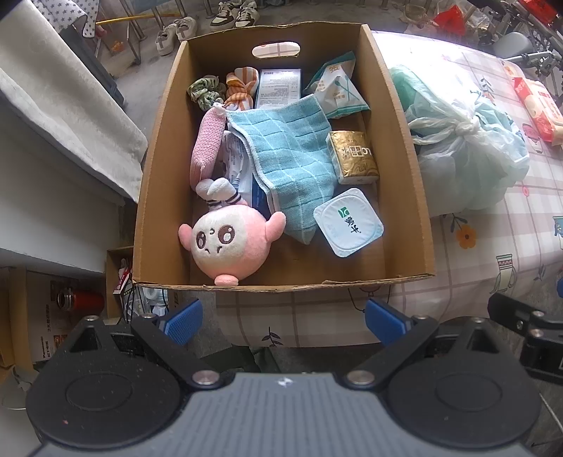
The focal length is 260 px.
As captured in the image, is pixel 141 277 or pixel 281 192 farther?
pixel 281 192

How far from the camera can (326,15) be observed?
3.313 ft

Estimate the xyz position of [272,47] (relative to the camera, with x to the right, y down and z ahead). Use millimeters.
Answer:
(-18, -343, 376)

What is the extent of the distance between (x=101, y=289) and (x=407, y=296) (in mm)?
904

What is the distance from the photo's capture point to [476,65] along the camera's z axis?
38.6cm

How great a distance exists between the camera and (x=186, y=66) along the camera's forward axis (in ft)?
1.05

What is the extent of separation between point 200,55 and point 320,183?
0.30m

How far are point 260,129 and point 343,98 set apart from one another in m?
0.13

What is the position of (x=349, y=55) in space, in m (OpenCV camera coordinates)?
(0.109, -0.303, 0.342)

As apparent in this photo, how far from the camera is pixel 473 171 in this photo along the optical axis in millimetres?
242

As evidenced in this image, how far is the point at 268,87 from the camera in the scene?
0.37 meters

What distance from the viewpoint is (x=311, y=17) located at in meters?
1.01

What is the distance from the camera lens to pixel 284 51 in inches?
14.90

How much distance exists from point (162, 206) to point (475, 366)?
302 mm

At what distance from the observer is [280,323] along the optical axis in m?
0.33

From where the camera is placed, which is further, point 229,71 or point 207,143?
point 229,71

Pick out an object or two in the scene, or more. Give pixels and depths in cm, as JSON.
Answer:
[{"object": "pink plush toy", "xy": [229, 242], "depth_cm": 27.0}, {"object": "blue checked towel", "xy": [291, 158], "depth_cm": 32.0}, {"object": "green scrunchie", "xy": [204, 91], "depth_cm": 33.4}, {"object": "pink knitted pouch", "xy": [208, 144], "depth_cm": 29.6}, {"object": "gold carton", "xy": [353, 156], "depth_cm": 32.2}, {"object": "striped orange cloth", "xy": [239, 88], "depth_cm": 35.8}]
